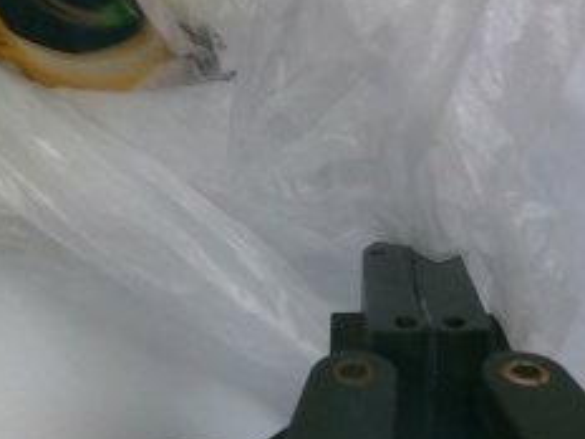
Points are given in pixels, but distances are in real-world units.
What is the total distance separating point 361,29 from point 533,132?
63 mm

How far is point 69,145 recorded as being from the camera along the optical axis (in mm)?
157

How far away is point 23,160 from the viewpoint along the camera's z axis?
0.512 feet

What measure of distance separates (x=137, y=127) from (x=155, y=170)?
0.062ft

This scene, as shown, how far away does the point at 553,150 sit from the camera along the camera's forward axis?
16.5cm

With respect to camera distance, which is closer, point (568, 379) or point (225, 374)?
point (568, 379)

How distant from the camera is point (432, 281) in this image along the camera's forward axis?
94 mm

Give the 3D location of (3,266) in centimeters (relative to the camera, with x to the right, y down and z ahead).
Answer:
(-8.8, 1.5, 17.9)

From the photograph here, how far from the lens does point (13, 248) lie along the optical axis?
17.9 centimetres

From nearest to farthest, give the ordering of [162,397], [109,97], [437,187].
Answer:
[437,187] < [162,397] < [109,97]

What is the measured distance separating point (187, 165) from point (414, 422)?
0.105 meters

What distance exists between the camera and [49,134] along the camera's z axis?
0.157 meters

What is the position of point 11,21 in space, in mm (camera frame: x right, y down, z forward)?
(-71, -50, 151)

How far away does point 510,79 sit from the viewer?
0.144 m

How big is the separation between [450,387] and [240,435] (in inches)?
2.82

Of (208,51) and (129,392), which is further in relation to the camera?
(208,51)

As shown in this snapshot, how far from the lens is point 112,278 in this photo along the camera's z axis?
0.165 metres

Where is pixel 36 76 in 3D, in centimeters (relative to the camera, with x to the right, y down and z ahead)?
(-6.9, -3.9, 16.1)

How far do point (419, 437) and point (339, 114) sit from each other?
0.089 meters

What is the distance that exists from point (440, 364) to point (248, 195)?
0.284ft

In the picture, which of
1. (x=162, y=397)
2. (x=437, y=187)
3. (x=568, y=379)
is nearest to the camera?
(x=568, y=379)

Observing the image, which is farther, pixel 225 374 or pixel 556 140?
pixel 556 140

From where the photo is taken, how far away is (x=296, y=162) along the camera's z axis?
14.7 centimetres
